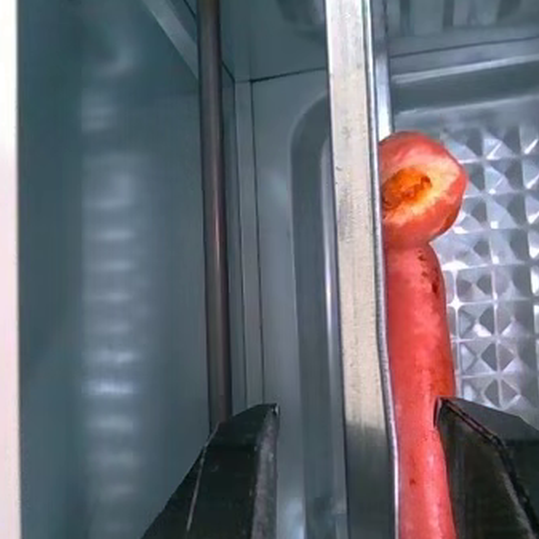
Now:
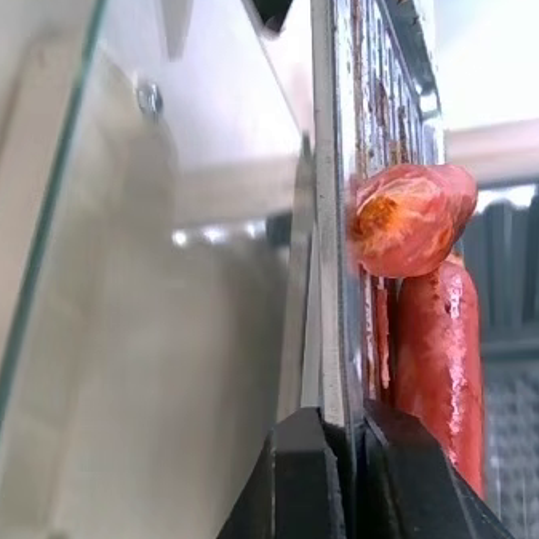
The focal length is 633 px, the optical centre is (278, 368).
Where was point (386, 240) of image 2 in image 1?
moved
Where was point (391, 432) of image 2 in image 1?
on the gripper
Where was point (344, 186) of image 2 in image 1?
moved
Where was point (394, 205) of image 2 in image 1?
moved
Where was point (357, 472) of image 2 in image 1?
on the gripper
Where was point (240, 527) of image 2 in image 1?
on the gripper
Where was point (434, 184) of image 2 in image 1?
moved
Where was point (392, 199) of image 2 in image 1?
moved
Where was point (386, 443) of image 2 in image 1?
on the gripper
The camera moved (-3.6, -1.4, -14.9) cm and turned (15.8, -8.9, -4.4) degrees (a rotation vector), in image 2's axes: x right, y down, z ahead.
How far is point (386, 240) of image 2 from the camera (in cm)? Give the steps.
In image 1: it moved, so can't triangulate
Depth by eye: about 10.0 cm
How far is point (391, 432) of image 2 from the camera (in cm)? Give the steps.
In image 1: it moves with the camera, so can't triangulate
Depth by eye: about 7.8 cm
